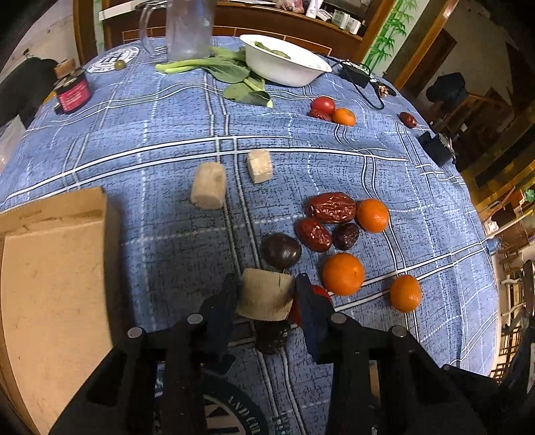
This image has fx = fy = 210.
Which has the larger depth value, the smooth dark round fruit at 280,251 or the blue checked cloth at 167,134? Answer: the blue checked cloth
How far does the white bowl at 287,63 sit from the blue checked cloth at 167,134 in meters? Answer: 0.178 metres
Find the true width of the smooth dark round fruit at 280,251. Answer in meters. Answer: 0.030 metres
For this image, determine the depth of the white bowl at 287,63. Answer in meters. Answer: 0.207 metres
